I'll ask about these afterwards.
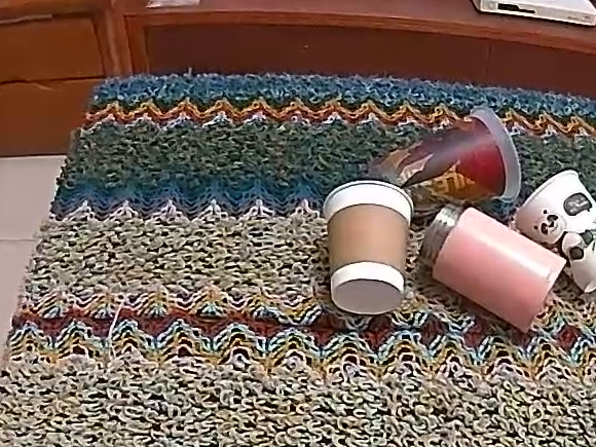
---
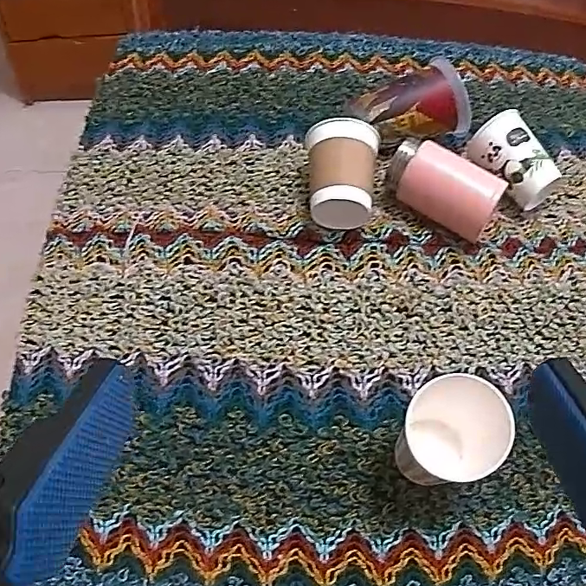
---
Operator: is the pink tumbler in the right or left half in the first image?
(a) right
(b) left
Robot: a
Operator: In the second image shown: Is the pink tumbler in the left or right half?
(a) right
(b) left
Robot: a
